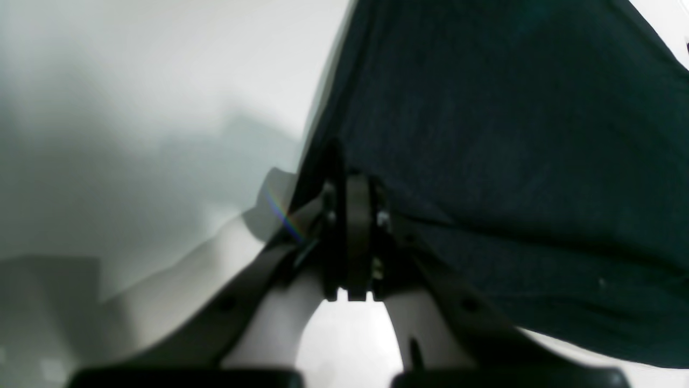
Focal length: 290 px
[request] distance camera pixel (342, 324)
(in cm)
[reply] roughly 16.7 centimetres
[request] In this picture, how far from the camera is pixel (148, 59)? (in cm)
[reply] roughly 14.2 centimetres
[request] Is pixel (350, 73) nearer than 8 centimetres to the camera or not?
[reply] no
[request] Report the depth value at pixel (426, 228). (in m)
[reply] roughly 0.172 metres
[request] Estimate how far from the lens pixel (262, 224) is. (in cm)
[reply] roughly 15.6 centimetres
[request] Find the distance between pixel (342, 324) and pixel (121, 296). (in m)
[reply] roughly 0.111 metres
